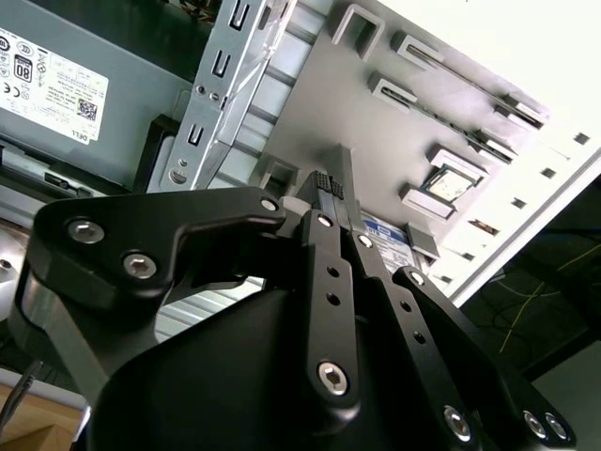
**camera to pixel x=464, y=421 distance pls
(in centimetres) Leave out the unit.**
6.8

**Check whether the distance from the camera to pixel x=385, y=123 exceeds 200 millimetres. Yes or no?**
Yes

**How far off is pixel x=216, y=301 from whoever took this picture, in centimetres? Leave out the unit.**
46.4

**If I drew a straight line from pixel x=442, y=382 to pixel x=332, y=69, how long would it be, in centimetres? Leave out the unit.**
30.0

